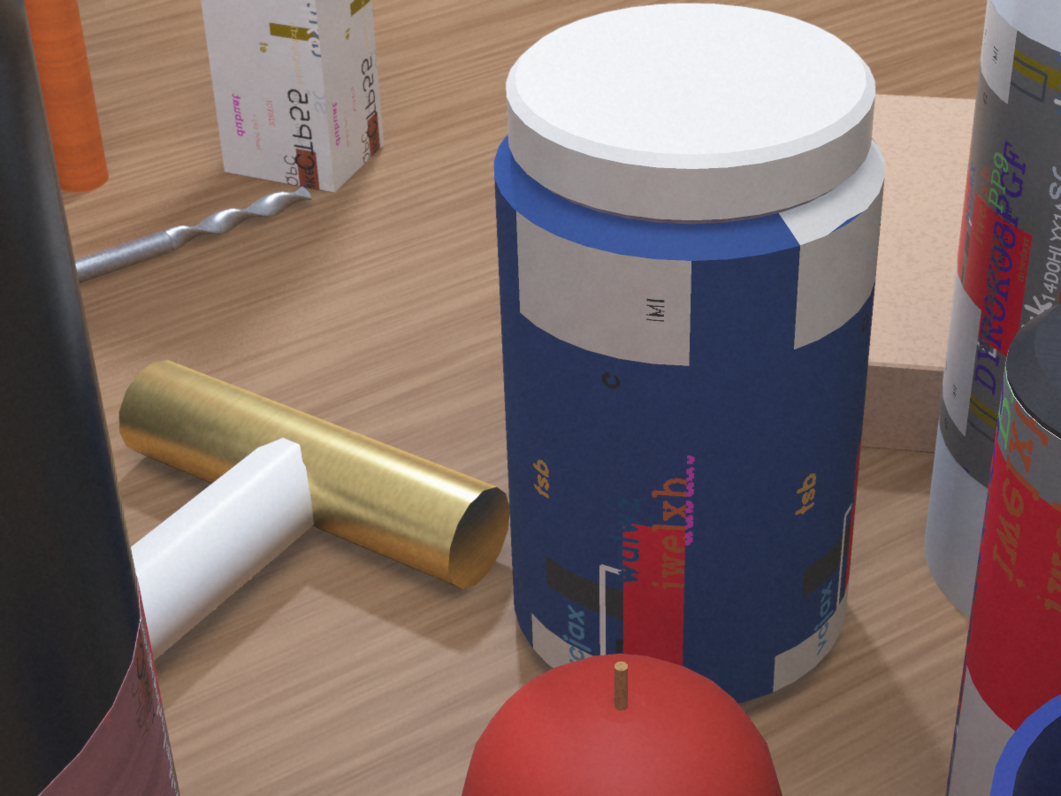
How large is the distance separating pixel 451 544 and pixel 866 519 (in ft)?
0.369

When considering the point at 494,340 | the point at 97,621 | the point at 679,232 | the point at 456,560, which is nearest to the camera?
the point at 97,621

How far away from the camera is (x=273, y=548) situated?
1.532 feet

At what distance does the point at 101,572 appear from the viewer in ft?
0.694

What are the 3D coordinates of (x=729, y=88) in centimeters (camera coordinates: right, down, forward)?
(4.0, -6.2, 37.2)

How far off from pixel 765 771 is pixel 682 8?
0.537 ft

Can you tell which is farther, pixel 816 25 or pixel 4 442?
pixel 816 25

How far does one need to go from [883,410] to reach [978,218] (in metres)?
0.106

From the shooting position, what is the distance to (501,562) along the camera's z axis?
47.8 centimetres

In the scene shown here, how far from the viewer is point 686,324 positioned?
36.5cm

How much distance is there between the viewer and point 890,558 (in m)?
0.475

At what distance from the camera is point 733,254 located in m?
0.357

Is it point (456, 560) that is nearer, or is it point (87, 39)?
point (456, 560)

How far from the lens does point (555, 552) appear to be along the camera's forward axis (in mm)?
415

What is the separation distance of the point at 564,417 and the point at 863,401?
6.9 centimetres

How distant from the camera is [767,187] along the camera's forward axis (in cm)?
35.4

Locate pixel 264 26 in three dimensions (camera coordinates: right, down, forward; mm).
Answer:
(-87, -122, 615)
